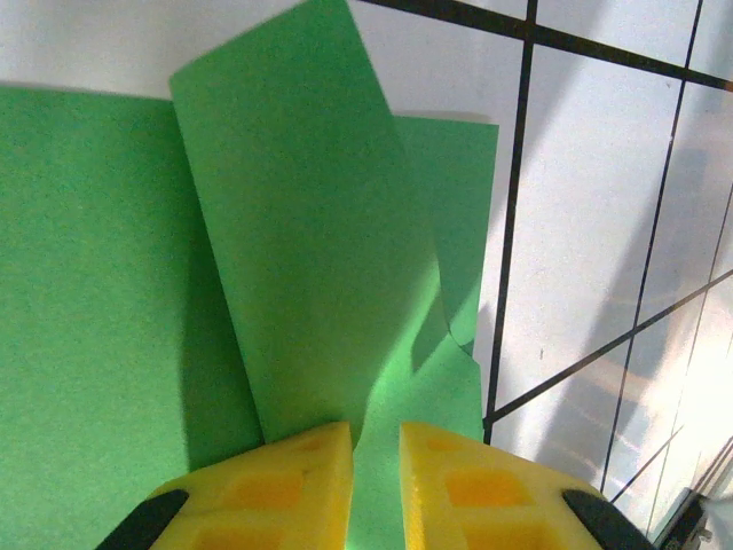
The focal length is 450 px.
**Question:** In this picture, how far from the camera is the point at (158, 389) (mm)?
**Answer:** Somewhere near 66 mm.

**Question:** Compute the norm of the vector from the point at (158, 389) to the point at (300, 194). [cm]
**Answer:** Approximately 3.6 cm.

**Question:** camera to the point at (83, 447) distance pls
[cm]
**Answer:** It's 6.2 cm away.

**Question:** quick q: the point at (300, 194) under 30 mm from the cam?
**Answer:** No.

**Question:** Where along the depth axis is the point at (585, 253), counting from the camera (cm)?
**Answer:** Approximately 14.3 cm.

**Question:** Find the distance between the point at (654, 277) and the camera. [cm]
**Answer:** That's 19.1 cm.

